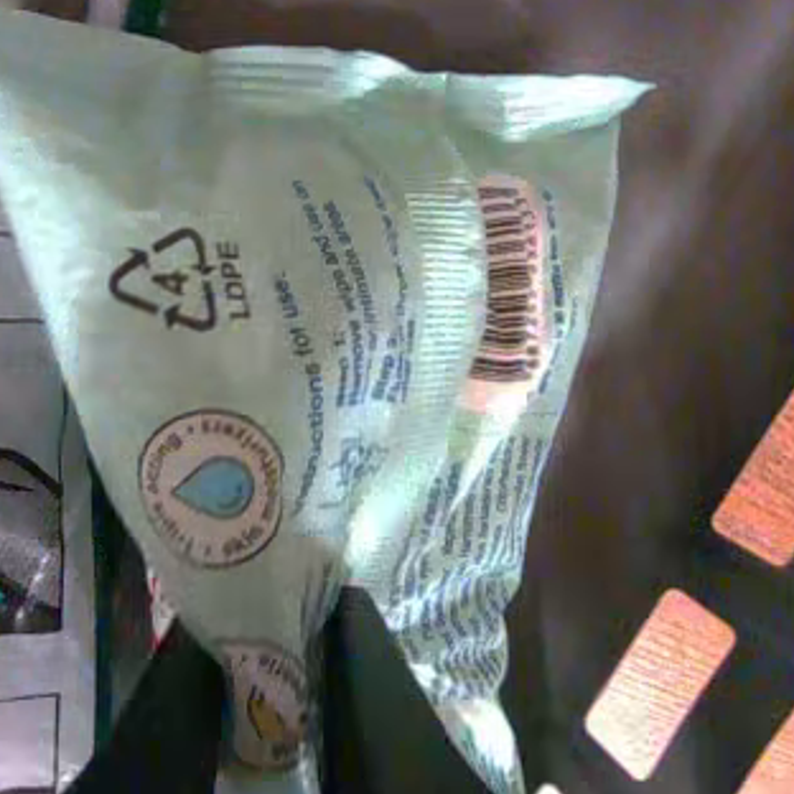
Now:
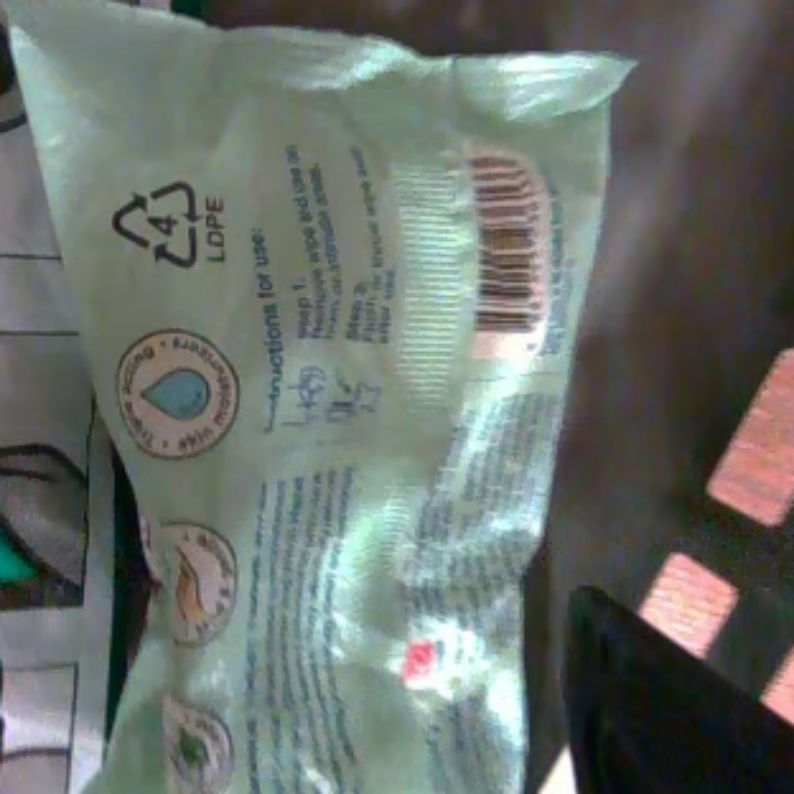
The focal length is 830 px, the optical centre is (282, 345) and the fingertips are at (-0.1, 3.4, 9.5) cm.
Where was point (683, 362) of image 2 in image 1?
[689, 391]
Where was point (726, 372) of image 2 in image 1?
[735, 405]
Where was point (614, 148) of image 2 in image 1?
[626, 165]
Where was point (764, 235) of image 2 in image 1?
[785, 263]
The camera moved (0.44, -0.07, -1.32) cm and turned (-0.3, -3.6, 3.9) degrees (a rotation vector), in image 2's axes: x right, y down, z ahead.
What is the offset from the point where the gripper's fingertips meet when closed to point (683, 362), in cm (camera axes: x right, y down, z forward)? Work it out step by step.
Same point in image 1: (689, 391)
Lens distortion: small
With the camera's turn undone = (689, 391) rotated by (0.3, 3.6, -3.9) degrees = (758, 358)
Shift in x = 758 - 683 = 75 px
Pixels from centre = 758 - 282 = 476 px
Depth = (focal length · move right - pixels from centre · move ahead) / shift = (830 · 0.44 - 476 · (-1.32)) / 75 = (365.2 - (-628.32)) / 75 = 993.52 / 75 = 13.2 cm
Right of the camera = (x - centre x) · depth / focal length = (683 - 282) · 13.2 / 830 = 6.4 cm
Down from the camera = (y - centre y) · depth / focal length = (362 - 345) · 13.2 / 830 = 0.3 cm
From the fingertips = (right, down, depth) - fingertips = (6.4, 0.3, 13.2) - (-0.1, 3.4, 9.5) = (6.5, -3.1, 3.7) cm
Between the fingers? no
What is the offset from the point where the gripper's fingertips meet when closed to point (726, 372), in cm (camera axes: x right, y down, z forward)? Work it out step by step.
Same point in image 1: (735, 405)
Lens distortion: small
With the camera's turn undone = (735, 405) rotated by (0.3, 3.6, -3.9) degrees = (808, 369)
Shift in x = 808 - 726 = 82 px
Pixels from centre = 808 - 282 = 526 px
Depth = (focal length · move right - pixels from centre · move ahead) / shift = (830 · 0.44 - 526 · (-1.32)) / 82 = (365.2 - (-694.32)) / 82 = 1059.52 / 82 = 12.9 cm
Right of the camera = (x - centre x) · depth / focal length = (726 - 282) · 12.9 / 830 = 6.9 cm
Down from the camera = (y - centre y) · depth / focal length = (372 - 345) · 12.9 / 830 = 0.4 cm
From the fingertips = (right, down, depth) - fingertips = (6.9, 0.4, 12.9) - (-0.1, 3.4, 9.5) = (7.0, -3.0, 3.4) cm
Between the fingers? no
